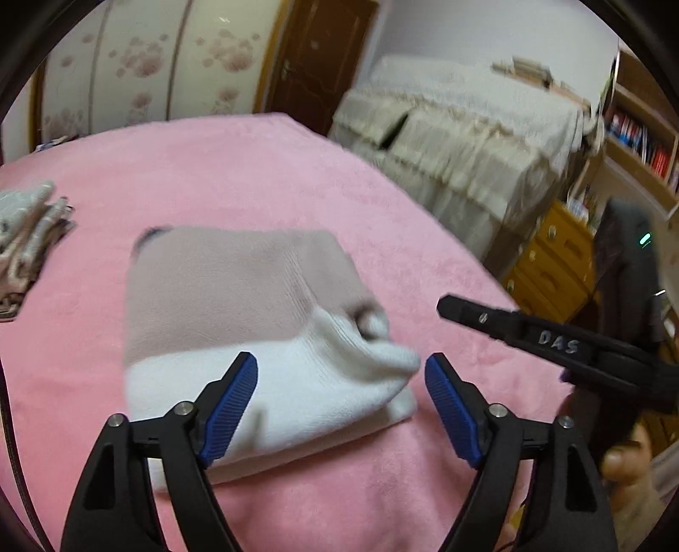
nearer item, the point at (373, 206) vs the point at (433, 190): The point at (373, 206)
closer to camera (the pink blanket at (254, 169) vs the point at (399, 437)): The point at (399, 437)
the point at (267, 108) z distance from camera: 219.8 cm
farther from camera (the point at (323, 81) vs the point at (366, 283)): The point at (323, 81)
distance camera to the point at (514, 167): 74.9 cm
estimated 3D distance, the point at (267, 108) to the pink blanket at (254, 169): 235.5 cm
